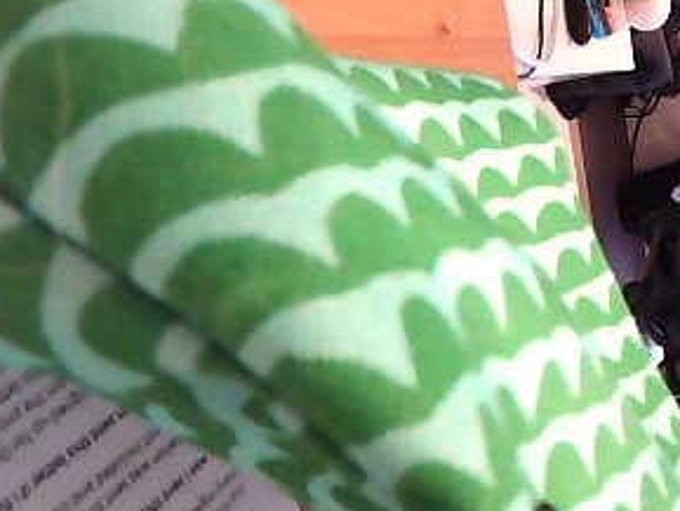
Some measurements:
How far away does the surface at (x=62, y=88) sit from the point where this was shot (centimeters)?
Answer:
11.2cm.
Depth of the surface at (x=62, y=297) from the viewer (centimeters)?
Answer:
12.6cm.
In the actual world, the surface at (x=38, y=168) is how far from the zip bag near (x=297, y=248) (centimeters)?
Answer:
2.7cm.
What's the distance between the surface at (x=191, y=283) and the surface at (x=194, y=323) (centimeters)?
Answer:
0.5cm.
Depth estimate for the zip bag near (x=297, y=248), please. In centimeters, please.
Answer:
11.0cm.
